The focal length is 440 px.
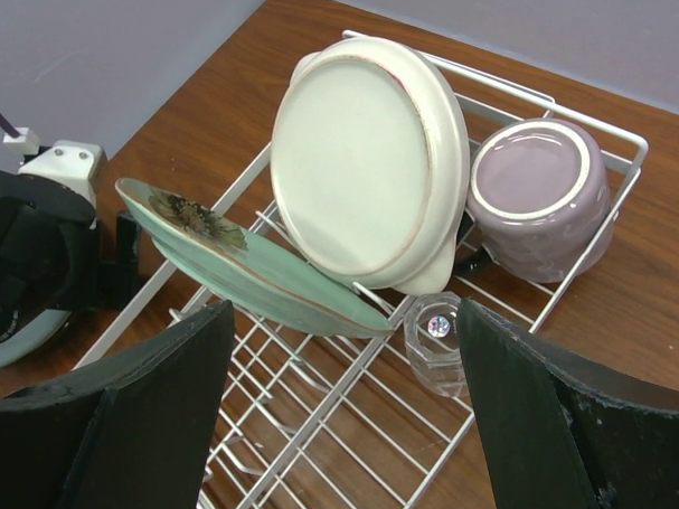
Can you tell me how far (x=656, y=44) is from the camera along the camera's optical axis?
365 millimetres

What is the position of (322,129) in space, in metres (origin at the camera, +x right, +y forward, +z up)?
(-0.012, 0.329, 0.094)

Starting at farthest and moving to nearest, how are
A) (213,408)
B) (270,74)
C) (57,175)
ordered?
(270,74) > (57,175) > (213,408)

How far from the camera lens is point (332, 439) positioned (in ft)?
1.212

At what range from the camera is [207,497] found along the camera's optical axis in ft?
1.265

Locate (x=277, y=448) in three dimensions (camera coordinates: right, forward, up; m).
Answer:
(-0.054, 0.384, -0.169)

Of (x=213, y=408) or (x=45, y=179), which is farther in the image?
(x=45, y=179)

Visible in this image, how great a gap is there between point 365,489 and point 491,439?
273 millimetres

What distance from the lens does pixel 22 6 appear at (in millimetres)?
510

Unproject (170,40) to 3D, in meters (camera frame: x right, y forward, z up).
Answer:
(-0.245, 0.639, 0.310)

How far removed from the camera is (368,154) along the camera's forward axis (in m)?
0.304

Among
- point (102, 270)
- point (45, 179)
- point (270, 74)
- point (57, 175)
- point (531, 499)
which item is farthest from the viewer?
point (270, 74)

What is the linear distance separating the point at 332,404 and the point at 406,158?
205 mm

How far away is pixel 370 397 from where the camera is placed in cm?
37.5

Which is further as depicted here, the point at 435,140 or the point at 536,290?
the point at 536,290

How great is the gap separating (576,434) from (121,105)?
2.339 ft

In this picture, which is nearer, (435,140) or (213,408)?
(213,408)

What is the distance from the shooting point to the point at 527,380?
89 mm

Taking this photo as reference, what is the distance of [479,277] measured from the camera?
388 mm

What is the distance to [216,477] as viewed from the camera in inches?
15.38

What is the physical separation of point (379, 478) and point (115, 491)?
0.310 m

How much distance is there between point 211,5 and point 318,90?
44.8 cm

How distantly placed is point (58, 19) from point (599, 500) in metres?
0.689
